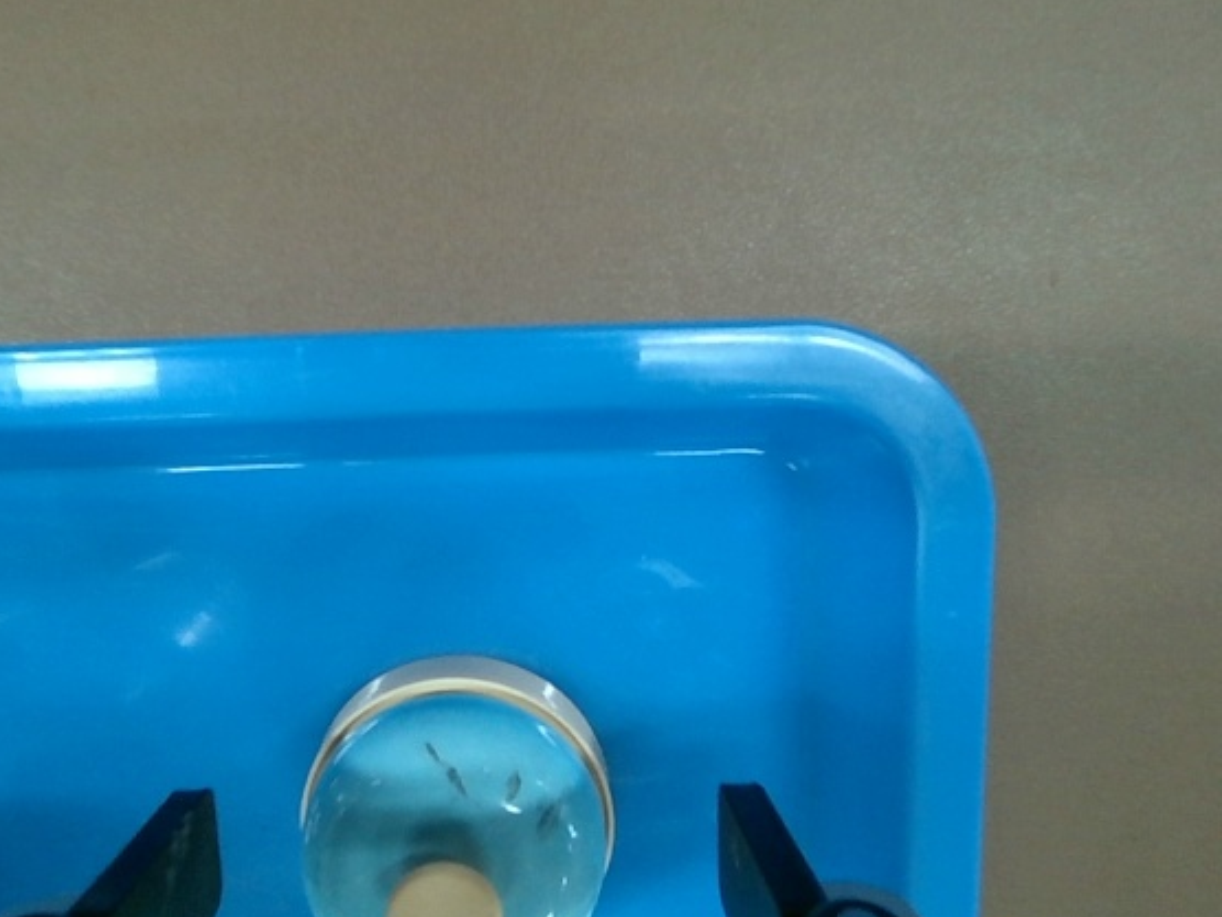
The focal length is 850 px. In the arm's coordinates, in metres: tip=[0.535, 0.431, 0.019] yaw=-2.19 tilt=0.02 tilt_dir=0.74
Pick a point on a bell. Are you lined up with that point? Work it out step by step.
Bell: at (460, 825)
Going straight down, the gripper lands at: (467, 801)
Error right in the picture ≈ 0.000 m
Error up in the picture ≈ 0.002 m
Picture right, in the arm's axes = (cos(yaw), sin(yaw)) = (cos(-2.19), sin(-2.19)) = (-0.580, -0.814)
Picture up, in the arm's axes = (-sin(yaw), cos(yaw)) = (0.814, -0.580)
Move = error right × picture right + error up × picture up = 0.000 × (-0.580, -0.814) + 0.002 × (0.814, -0.580) = (0.002, -0.001) m
New position = tip + move = (0.535, 0.431) + (0.002, -0.001) = (0.537, 0.430) m
Length of the move = √(0.002² + (-0.001)²) = 0.002 m
Lined up (within 0.02 m)? 0.002 < 0.02, so yes
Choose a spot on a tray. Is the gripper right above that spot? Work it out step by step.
Tray: at (473, 379)
Going straight down, the gripper lands at: (467, 801)
Error right in the picture ≈ 0.003 m
Error up in the picture ≈ 0.080 m
Picture right, in the arm's axes = (cos(yaw), sin(yaw)) = (cos(-2.19), sin(-2.19)) = (-0.580, -0.814)
Picture up, in the arm's axes = (-sin(yaw), cos(yaw)) = (0.814, -0.580)
Move = error right × picture right + error up × picture up = 0.003 × (-0.580, -0.814) + 0.080 × (0.814, -0.580) = (0.063, -0.049) m
New position = tip + move = (0.535, 0.431) + (0.063, -0.049) = (0.598, 0.382) m
Length of the move = √(0.063² + (-0.049)²) = 0.080 m
Lined up (within 0.02 m)? 0.080 ≥ 0.02, so no
